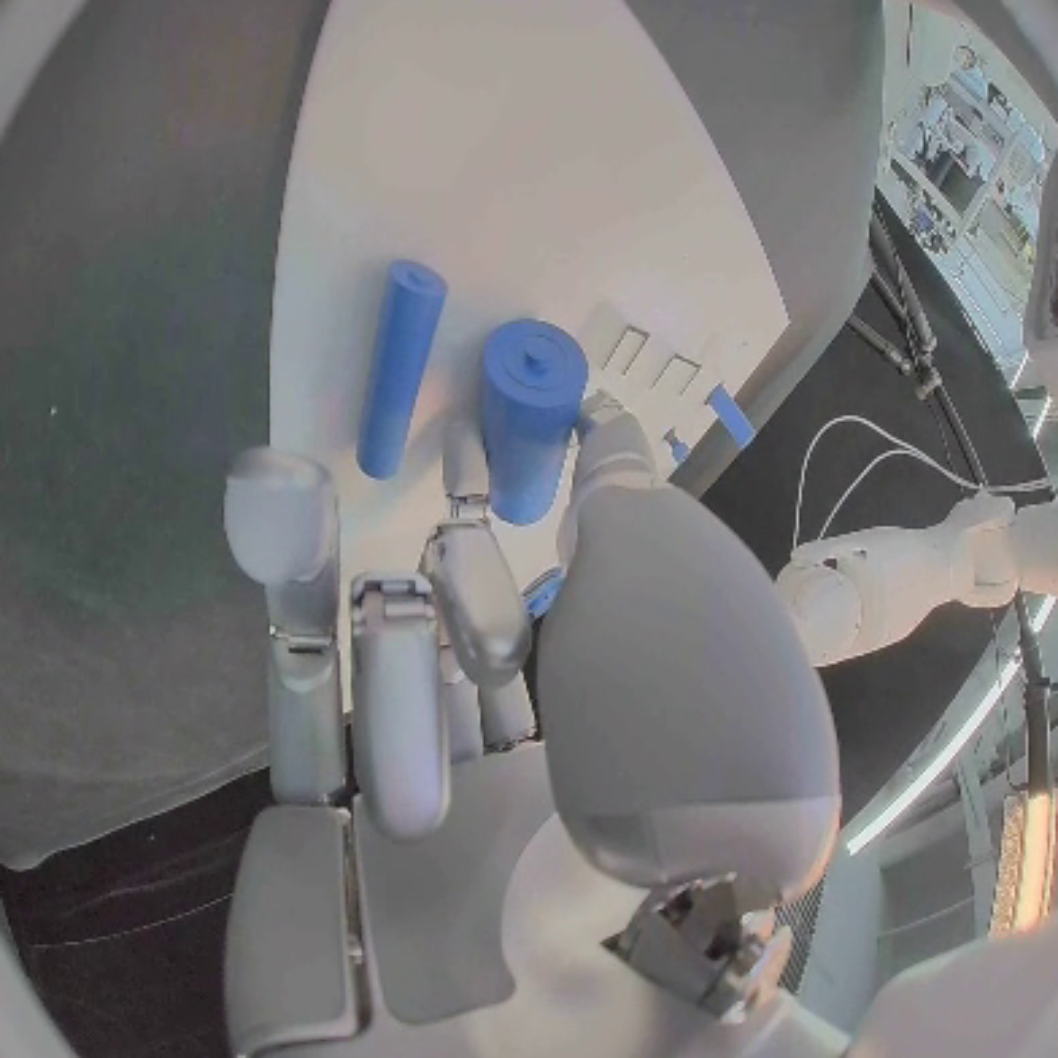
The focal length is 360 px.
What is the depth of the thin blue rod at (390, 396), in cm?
7.9
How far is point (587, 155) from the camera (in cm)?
7.6
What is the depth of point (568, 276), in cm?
10.5
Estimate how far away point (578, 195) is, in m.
0.084
